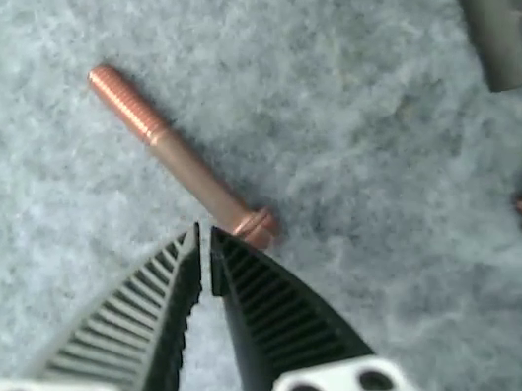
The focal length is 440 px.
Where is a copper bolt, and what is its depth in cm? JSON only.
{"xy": [180, 156], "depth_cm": 15.1}
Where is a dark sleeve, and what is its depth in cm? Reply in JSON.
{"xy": [510, 18], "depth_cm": 12.4}
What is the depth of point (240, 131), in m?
0.15
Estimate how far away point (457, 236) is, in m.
0.14
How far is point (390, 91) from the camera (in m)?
0.14
